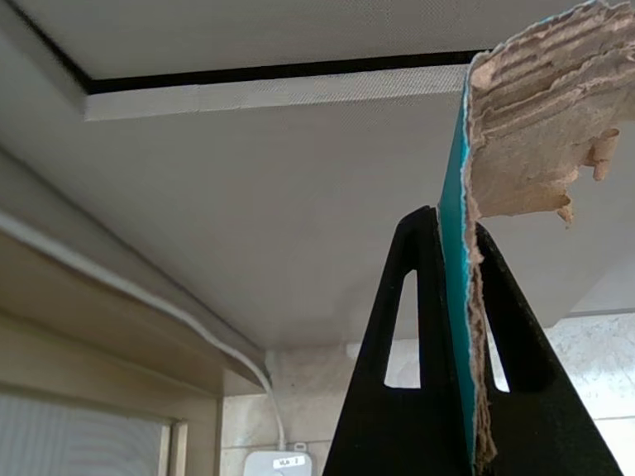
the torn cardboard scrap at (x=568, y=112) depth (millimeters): 97
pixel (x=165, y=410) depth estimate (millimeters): 656
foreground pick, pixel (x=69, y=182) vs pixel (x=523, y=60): pixel (x=523, y=60)
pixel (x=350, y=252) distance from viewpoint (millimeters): 456
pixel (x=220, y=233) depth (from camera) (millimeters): 420
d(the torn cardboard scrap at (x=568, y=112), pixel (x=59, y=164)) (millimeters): 304
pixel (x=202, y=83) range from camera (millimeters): 291
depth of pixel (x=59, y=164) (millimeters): 331
